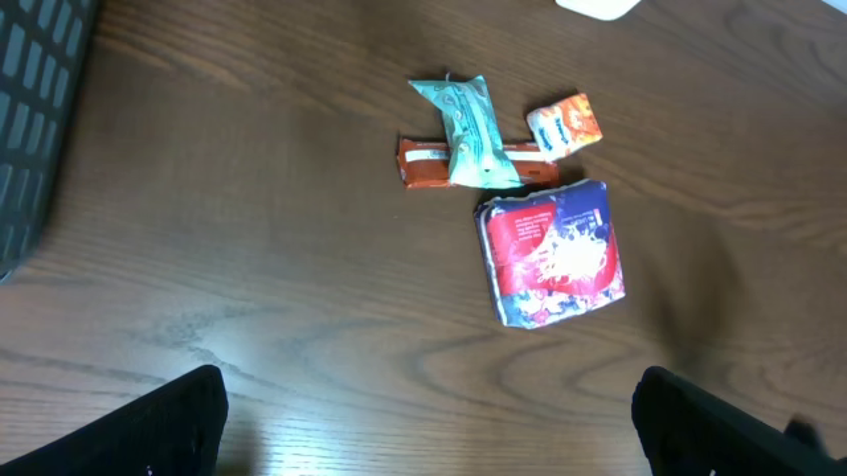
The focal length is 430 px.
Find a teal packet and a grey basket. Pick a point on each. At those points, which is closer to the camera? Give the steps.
Teal packet: at (483, 169), depth ≈ 37.9 cm
Grey basket: at (45, 25), depth ≈ 25.7 cm
Compare the depths: 25.7 < 37.9
Closer: grey basket
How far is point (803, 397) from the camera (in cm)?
61.7
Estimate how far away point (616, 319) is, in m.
0.50
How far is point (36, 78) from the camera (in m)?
0.26
